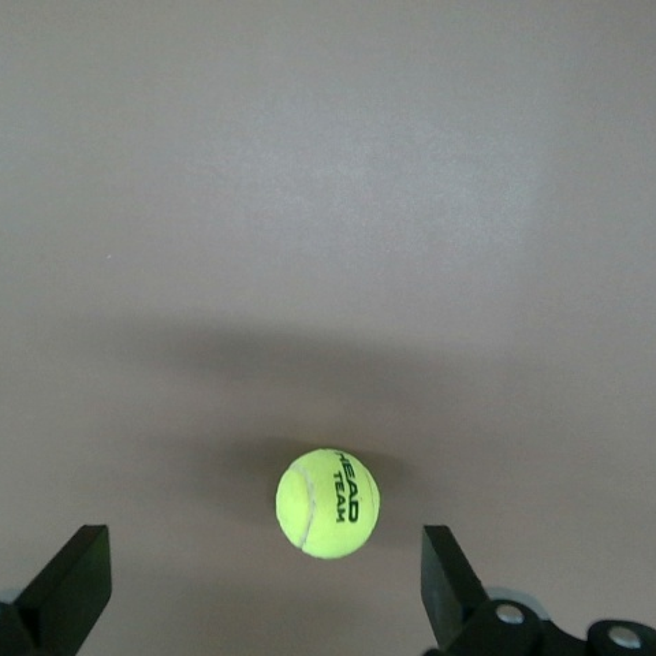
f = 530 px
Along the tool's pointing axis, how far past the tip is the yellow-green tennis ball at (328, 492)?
Approx. 0.146 metres.
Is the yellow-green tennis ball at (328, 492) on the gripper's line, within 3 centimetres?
No
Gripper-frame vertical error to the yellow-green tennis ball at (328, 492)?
0.045 metres down.
